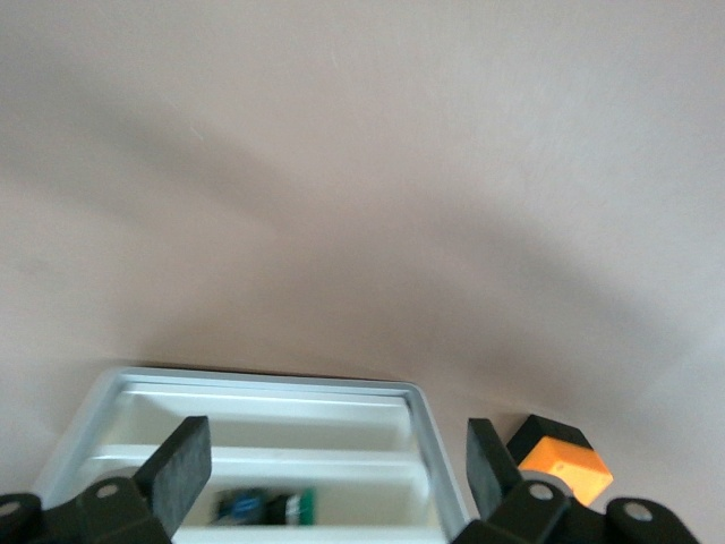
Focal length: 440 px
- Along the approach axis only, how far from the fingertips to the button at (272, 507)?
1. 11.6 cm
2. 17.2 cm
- 2. 17.2 cm
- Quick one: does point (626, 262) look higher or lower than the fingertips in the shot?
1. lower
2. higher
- 2. higher
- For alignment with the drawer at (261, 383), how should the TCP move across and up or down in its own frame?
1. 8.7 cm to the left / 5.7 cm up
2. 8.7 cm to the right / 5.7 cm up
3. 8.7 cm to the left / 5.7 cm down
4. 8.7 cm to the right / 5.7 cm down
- 3. 8.7 cm to the left / 5.7 cm down
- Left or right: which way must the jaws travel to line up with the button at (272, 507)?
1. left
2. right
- 1. left
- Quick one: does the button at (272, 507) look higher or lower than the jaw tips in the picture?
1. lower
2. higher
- 1. lower
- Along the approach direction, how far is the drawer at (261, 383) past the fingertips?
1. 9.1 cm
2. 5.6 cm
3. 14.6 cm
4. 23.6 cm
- 4. 23.6 cm
